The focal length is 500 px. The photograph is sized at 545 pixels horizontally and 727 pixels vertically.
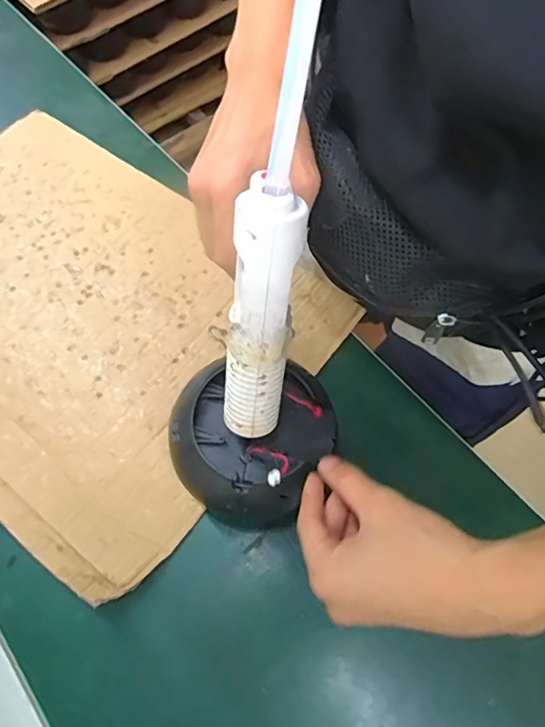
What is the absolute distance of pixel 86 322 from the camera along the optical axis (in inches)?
20.16

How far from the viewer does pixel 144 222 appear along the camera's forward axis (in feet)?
1.849

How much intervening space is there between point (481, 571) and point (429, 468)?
0.658 feet

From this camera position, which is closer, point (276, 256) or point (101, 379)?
point (276, 256)

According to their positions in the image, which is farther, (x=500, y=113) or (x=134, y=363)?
(x=134, y=363)

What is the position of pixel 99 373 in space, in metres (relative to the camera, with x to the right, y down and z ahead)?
(-0.167, 0.009, 0.485)

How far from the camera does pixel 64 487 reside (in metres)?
0.436

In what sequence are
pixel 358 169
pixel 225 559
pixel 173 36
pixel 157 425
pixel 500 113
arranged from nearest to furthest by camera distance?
1. pixel 500 113
2. pixel 358 169
3. pixel 225 559
4. pixel 157 425
5. pixel 173 36

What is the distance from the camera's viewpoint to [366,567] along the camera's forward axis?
272mm

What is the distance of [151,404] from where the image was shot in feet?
1.558

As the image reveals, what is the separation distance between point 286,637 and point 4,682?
0.217m

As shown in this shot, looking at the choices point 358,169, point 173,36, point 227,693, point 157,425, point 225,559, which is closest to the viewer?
point 358,169

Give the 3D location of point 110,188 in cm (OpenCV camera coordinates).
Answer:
(-18.9, -20.5, 59.1)

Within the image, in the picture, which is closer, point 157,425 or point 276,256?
point 276,256

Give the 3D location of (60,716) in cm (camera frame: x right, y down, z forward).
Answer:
(-15.5, 25.8, 36.9)

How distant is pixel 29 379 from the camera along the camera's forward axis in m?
0.481

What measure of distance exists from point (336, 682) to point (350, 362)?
10.56 inches

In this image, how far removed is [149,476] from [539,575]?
1.020 feet

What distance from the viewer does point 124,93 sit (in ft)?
4.706

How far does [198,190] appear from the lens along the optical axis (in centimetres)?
31.2

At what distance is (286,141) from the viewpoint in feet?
0.824

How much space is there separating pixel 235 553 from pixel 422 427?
202mm

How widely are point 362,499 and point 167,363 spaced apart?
262 mm
